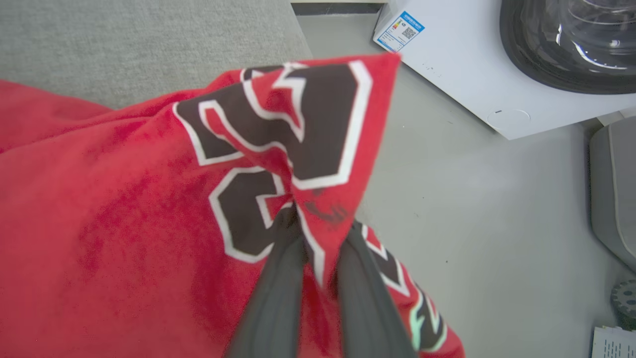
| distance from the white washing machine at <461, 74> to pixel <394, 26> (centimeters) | 22 |
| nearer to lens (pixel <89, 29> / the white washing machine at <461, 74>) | pixel <89, 29> |
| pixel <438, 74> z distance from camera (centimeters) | 67 |
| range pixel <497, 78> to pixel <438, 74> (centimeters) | 14 |
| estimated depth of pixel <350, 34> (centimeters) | 65 |
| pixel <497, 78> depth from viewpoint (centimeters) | 61 |
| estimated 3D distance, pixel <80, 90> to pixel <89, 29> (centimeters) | 4 |
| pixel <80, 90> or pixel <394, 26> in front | pixel <80, 90> |
